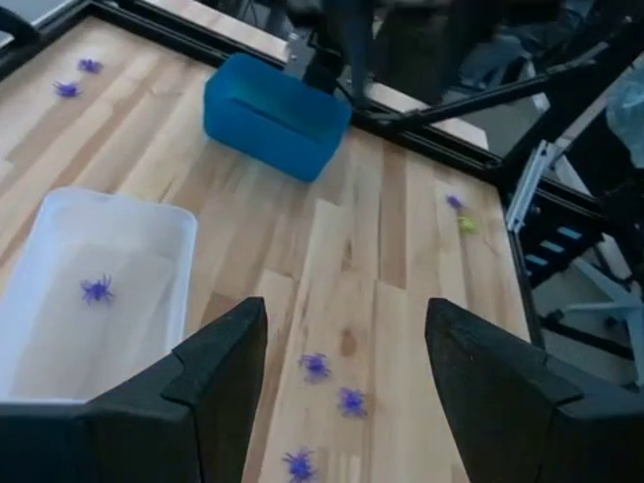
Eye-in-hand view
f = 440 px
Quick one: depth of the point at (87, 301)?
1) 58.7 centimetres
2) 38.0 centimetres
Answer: 2)
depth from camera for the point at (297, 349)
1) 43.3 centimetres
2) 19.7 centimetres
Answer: 1)
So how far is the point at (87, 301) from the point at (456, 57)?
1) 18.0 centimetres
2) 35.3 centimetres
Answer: 2)
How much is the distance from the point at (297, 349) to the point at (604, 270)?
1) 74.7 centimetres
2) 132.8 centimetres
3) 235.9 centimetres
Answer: 3)
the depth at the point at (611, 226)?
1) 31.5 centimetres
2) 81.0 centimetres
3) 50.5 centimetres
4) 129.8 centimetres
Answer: 2)
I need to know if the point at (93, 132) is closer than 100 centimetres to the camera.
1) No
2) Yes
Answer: 2)
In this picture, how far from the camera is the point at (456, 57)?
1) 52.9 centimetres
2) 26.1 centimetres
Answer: 2)
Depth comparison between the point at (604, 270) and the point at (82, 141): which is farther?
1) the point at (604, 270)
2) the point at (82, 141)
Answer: 1)
